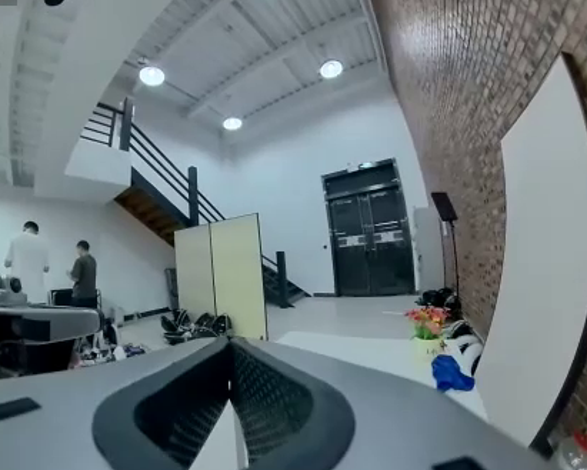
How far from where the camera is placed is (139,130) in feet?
9.993

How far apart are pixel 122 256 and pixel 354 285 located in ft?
18.595

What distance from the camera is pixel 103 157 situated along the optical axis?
232.5 centimetres

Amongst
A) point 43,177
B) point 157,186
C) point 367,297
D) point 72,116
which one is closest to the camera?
point 72,116

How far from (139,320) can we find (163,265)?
1503 millimetres

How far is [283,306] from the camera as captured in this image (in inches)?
194.46

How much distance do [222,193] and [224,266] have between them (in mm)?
4052

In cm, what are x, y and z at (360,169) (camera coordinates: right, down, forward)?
(178.1, -167.9, 563.3)

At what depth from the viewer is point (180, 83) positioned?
14.961 feet

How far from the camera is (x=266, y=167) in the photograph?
6656 millimetres

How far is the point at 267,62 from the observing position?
14.595 feet

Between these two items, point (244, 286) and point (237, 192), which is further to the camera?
point (237, 192)

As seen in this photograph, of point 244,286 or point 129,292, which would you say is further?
point 129,292

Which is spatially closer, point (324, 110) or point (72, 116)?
point (72, 116)

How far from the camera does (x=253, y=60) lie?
4576mm

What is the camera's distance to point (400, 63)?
340.8 centimetres

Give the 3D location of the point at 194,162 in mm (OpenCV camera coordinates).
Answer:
(-2798, -2186, 5662)

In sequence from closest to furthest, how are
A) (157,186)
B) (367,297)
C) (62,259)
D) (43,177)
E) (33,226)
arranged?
(33,226)
(43,177)
(62,259)
(157,186)
(367,297)

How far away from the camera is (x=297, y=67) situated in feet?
16.859

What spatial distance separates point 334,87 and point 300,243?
459.8 centimetres

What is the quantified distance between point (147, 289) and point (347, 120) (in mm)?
6747

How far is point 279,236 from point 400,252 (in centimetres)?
326.6

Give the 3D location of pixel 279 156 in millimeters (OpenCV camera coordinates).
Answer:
(-373, -2420, 6490)
